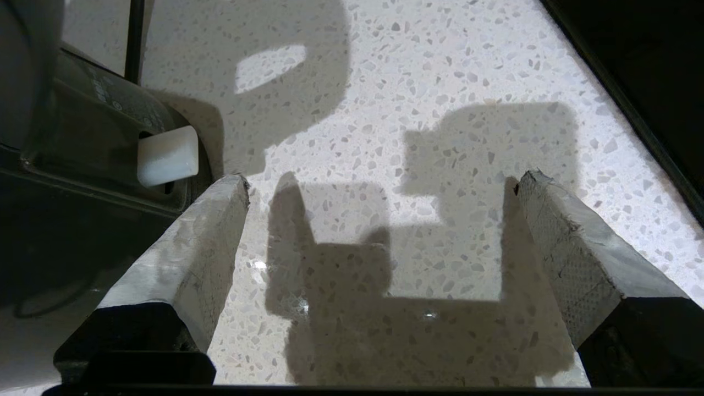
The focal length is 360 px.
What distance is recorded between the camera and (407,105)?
0.503ft

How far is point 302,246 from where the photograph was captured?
0.500 feet

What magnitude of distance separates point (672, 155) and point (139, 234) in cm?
18.5

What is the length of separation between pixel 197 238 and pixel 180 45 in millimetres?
149

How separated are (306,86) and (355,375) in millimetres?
128

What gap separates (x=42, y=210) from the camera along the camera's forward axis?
0.310ft

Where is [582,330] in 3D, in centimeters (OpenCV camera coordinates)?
(5.7, 3.2, 8.7)

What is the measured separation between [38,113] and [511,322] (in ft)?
0.506

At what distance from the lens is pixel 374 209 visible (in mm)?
148

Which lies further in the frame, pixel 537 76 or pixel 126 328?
pixel 537 76

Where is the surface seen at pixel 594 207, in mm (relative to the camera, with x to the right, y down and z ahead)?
(85, 2, 125)

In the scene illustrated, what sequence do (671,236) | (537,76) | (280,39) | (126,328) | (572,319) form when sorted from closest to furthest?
(126,328), (572,319), (671,236), (537,76), (280,39)

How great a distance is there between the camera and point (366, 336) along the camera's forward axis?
13.7 centimetres

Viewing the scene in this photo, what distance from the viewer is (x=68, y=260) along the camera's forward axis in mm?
107

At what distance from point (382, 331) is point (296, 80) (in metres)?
0.120

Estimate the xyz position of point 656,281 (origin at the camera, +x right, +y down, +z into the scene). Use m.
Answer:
(0.067, 0.017, 0.077)

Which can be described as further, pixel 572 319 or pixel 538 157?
pixel 538 157

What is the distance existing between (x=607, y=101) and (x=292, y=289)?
142 mm

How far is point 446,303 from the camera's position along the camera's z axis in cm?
13.2

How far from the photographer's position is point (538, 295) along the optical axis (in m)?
0.124

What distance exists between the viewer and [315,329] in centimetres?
14.3

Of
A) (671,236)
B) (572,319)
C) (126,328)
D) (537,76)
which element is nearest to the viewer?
(126,328)
